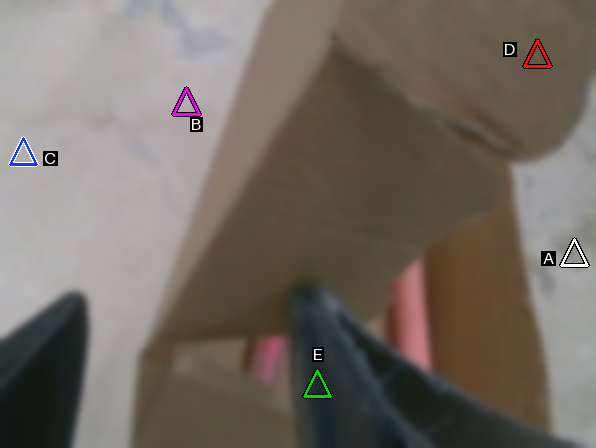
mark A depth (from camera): 32.9 cm.
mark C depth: 26.0 cm.
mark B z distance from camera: 30.7 cm.
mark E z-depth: 12.5 cm.
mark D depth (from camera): 10.2 cm.
